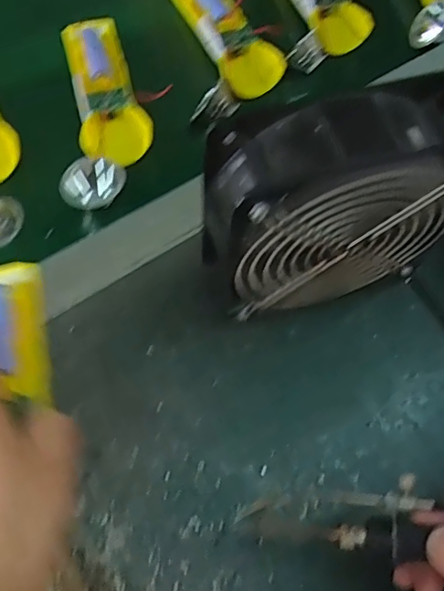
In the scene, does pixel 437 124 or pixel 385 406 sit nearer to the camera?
pixel 437 124

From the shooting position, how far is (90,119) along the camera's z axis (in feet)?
1.39

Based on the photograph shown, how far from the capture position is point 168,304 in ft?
1.26

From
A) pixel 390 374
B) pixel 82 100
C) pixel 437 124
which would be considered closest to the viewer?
pixel 437 124

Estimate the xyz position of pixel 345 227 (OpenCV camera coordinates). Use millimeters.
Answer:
(68, -37, 309)

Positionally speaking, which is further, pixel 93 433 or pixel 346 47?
pixel 346 47

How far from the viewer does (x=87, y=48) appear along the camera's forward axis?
44.5 centimetres

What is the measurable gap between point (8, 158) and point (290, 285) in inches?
9.05

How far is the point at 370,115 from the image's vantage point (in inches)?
10.71

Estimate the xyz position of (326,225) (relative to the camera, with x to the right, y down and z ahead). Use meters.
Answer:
(0.054, -0.037, 0.292)

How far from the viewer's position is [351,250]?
0.33 metres

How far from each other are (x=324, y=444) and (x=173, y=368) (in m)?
0.11

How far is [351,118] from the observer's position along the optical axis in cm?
27.2

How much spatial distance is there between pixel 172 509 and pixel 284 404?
9.6 cm

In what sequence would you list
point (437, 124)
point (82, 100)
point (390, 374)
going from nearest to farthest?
1. point (437, 124)
2. point (390, 374)
3. point (82, 100)

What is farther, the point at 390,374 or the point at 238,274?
the point at 390,374

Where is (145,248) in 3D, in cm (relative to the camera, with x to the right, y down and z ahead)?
(-5.4, -3.3, 39.6)

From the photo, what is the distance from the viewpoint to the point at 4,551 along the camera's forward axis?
22.8 centimetres

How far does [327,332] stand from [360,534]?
0.14 m

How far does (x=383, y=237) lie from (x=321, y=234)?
0.160 feet

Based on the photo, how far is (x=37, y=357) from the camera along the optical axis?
1.064 feet

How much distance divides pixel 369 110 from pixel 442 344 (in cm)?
18.6

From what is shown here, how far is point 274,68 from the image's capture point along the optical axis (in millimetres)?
444
